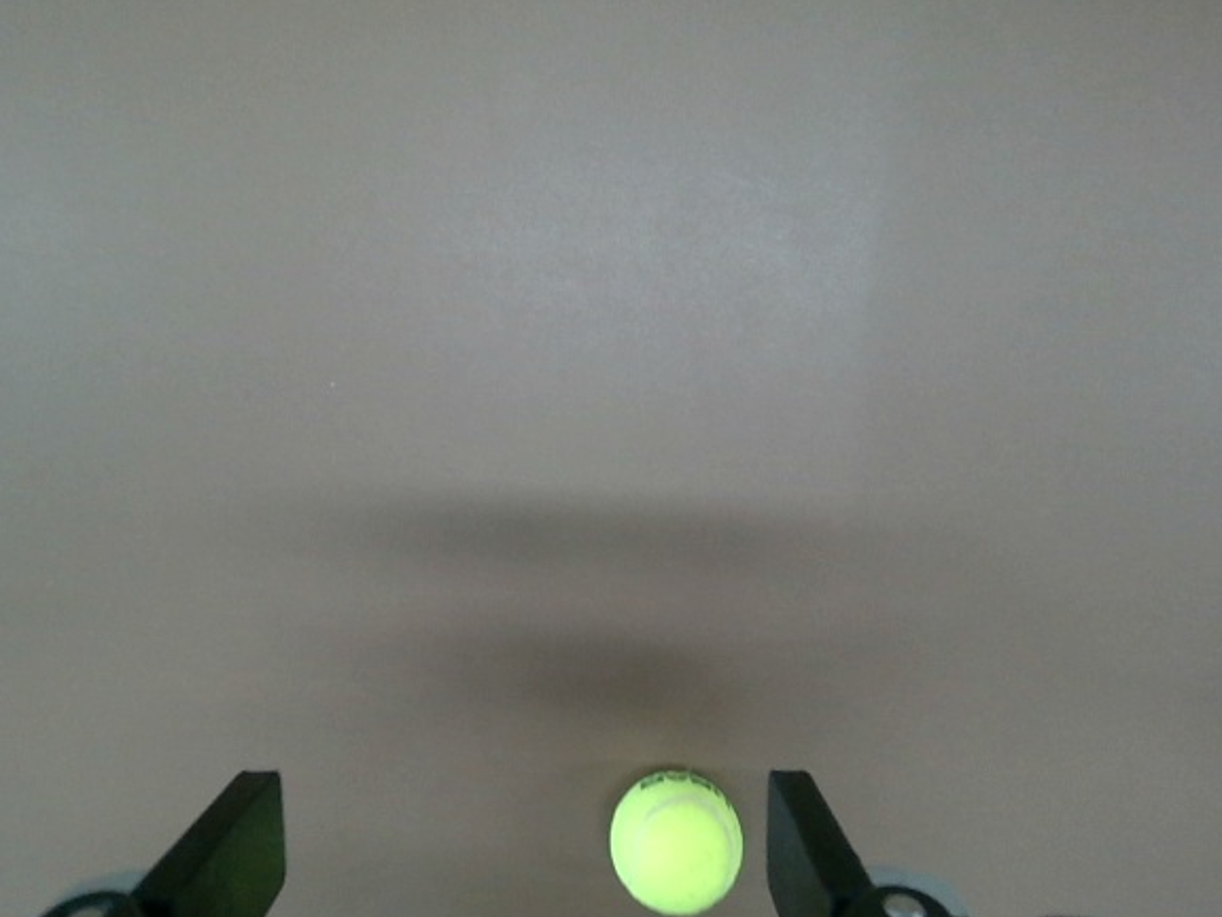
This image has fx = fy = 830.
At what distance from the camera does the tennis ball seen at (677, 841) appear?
39.0 cm from the camera.

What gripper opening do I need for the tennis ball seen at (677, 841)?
Looks like 6.5 cm.

